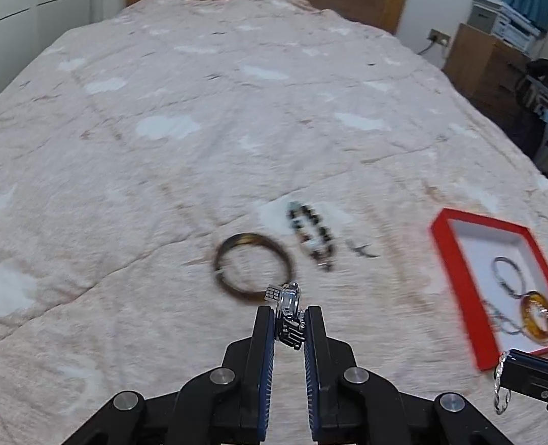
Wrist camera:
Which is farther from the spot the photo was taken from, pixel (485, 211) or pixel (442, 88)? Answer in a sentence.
Measured from the camera, the farther of pixel (485, 211) and pixel (442, 88) is pixel (442, 88).

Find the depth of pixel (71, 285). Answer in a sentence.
The estimated depth of pixel (71, 285) from the camera is 241 millimetres.

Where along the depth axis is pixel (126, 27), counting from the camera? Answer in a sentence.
The depth at pixel (126, 27) is 881 millimetres.

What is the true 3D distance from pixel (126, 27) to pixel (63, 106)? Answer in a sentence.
Between pixel (126, 27) and pixel (63, 106), the distance is 646 millimetres.

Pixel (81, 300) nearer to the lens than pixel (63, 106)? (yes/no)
yes

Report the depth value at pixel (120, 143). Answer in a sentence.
From the lens, pixel (120, 143) is about 408 millimetres away.

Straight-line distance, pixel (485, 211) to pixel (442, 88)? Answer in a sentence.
Measured in 3D, the distance from pixel (485, 211) to pixel (442, 88) is 727 millimetres.

